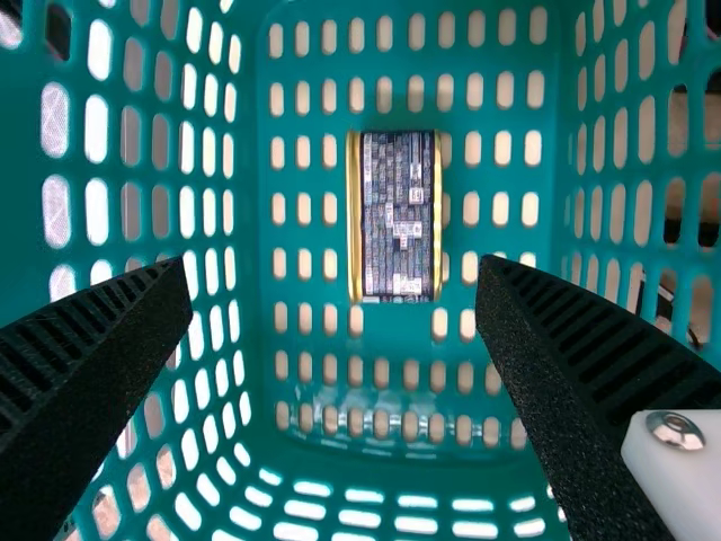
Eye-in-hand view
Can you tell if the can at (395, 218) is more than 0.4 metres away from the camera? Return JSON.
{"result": false}
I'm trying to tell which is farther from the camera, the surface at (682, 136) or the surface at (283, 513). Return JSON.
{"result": "surface at (283, 513)"}
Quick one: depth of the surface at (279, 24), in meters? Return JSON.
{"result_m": 0.286}
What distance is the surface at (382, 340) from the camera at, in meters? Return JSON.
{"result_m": 0.302}
